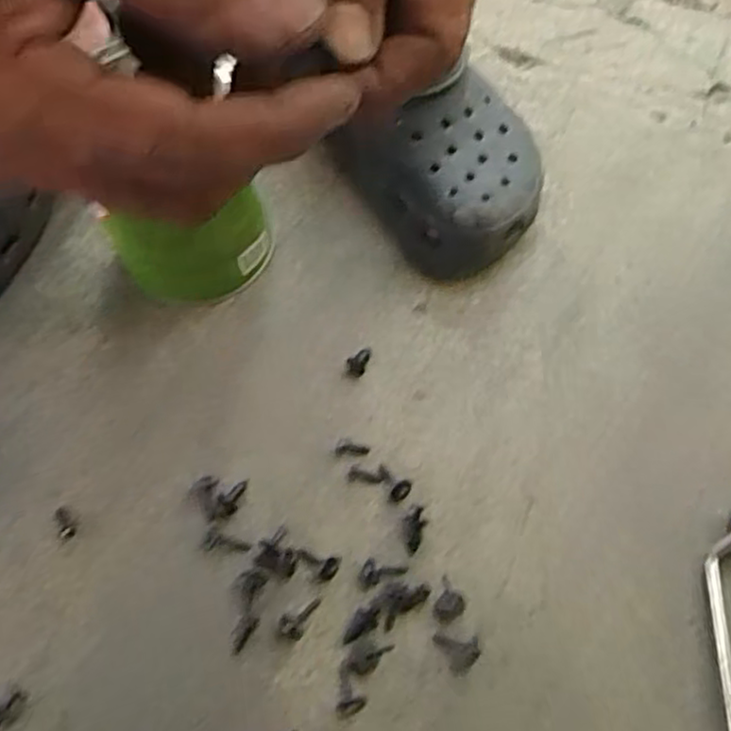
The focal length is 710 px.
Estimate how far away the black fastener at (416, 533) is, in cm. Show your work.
Opposite edges: (416, 506), (416, 552)
Actual size ≈ 2.7 cm
Size in the image = 552 - 506 = 46 px
Distance from the camera = focal length × actual size / size in the image = 710 × 2.7 / 46 = 41.7 cm
